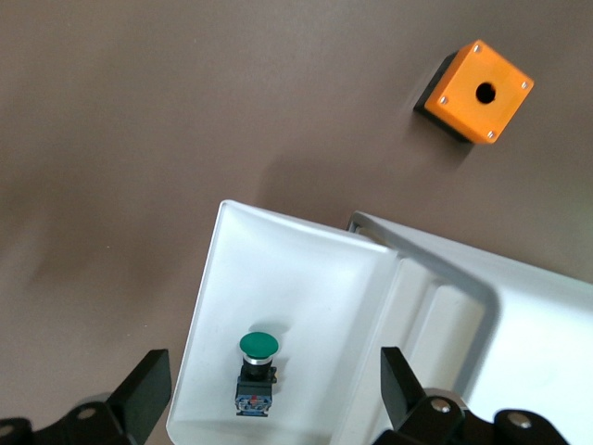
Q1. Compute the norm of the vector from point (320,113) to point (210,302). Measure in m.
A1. 0.241 meters

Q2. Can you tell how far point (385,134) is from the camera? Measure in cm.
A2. 42.4 centimeters

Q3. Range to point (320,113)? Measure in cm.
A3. 41.3 centimeters

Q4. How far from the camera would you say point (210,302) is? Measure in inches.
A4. 14.1 inches

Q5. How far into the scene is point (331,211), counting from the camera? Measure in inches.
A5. 17.3 inches

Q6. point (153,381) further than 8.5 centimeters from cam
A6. yes

